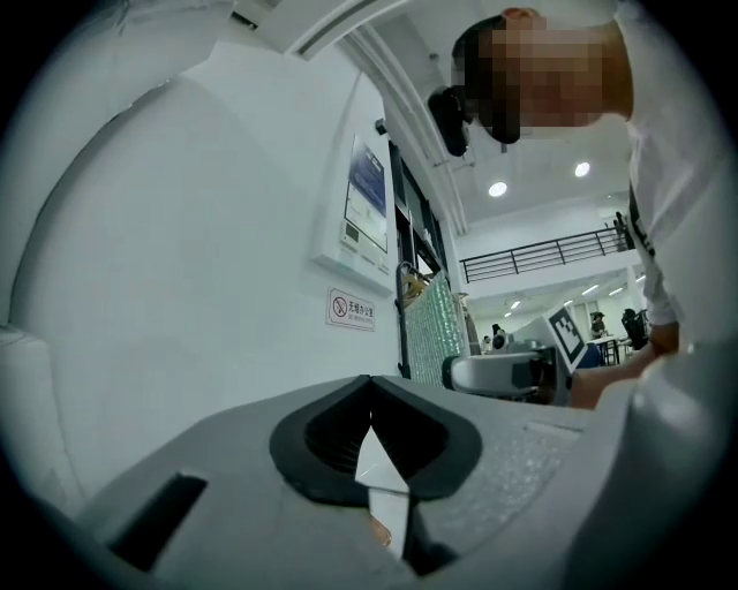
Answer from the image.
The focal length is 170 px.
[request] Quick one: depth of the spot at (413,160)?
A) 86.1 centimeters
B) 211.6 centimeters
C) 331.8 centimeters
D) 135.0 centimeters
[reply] C
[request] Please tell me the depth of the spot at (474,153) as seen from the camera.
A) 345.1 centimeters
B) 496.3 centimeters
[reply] A
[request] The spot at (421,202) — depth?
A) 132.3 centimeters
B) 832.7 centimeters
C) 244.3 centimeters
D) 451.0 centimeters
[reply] D
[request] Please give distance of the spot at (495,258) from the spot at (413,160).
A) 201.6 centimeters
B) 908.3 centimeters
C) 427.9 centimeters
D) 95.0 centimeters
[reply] C
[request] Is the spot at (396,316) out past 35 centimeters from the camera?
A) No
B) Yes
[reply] B
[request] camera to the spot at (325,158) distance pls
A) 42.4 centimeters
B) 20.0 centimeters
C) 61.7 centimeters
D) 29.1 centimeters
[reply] C
